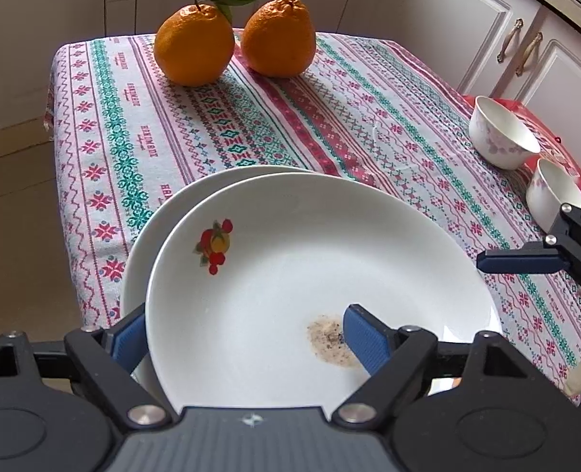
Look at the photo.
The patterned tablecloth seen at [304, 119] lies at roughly 33.6cm from the camera.
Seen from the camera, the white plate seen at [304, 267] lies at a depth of 17.8cm.
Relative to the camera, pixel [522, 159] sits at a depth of 37.2cm.
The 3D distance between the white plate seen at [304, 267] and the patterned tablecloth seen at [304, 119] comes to 20.4cm.
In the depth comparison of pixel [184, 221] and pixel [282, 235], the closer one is pixel [184, 221].
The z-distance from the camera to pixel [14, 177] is 81.0cm.
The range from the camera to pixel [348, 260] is 18.5cm.
